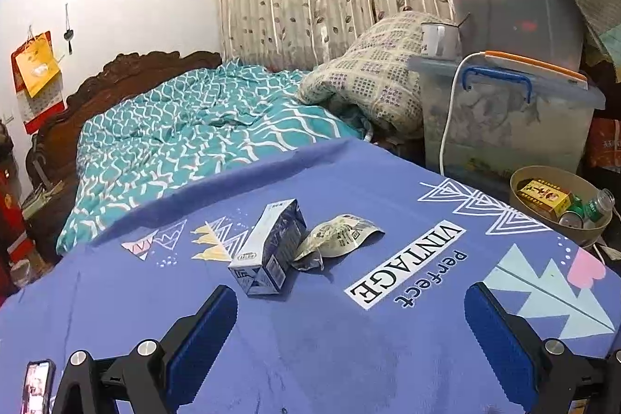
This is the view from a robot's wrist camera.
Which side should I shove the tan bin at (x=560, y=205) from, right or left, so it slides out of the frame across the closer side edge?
left
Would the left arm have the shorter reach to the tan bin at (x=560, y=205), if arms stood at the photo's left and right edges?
no
